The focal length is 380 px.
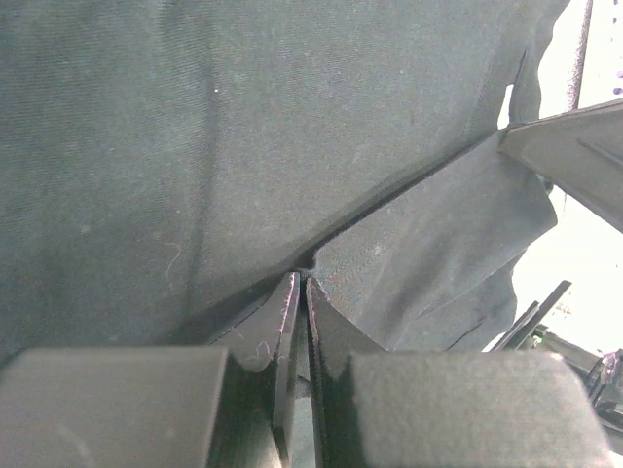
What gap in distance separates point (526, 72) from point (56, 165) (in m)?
0.26

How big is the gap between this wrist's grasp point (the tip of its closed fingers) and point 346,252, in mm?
30

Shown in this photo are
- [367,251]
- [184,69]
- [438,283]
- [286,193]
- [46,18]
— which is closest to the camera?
[46,18]

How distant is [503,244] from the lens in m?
0.24

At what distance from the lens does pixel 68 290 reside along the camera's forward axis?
11.0cm

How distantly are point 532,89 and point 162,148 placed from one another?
0.24 m

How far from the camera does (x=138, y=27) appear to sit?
101 millimetres

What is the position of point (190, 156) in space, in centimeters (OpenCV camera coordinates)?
(-3.6, -2.6, 12.0)

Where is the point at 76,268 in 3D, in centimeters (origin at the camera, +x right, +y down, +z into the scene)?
(-6.6, 0.9, 11.0)

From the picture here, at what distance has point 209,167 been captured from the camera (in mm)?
126

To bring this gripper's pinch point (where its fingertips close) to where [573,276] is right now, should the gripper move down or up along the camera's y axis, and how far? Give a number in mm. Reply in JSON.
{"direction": "down", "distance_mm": 27}

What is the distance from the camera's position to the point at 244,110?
127 mm

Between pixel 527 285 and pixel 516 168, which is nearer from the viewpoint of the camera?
pixel 516 168

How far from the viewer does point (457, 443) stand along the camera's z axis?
0.03 metres

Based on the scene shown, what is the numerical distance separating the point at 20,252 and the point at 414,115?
163 millimetres

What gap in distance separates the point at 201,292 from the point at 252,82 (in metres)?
0.07

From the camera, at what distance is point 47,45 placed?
91 millimetres

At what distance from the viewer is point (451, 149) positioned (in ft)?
0.68

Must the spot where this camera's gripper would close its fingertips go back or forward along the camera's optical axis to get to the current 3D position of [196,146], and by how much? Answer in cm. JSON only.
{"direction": "back", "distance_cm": 2.9}

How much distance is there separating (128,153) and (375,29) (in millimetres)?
106

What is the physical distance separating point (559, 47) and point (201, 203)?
0.863ft

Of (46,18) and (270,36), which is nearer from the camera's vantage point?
(46,18)

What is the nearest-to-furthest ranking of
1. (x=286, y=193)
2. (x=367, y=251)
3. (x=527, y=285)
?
(x=286, y=193), (x=367, y=251), (x=527, y=285)

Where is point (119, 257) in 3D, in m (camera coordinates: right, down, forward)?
(-0.057, 0.006, 0.117)

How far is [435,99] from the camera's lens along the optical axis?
0.611ft

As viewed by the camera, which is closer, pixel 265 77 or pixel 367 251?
pixel 265 77

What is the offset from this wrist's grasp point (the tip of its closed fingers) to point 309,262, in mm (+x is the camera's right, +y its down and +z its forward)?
(4, -7, 18)
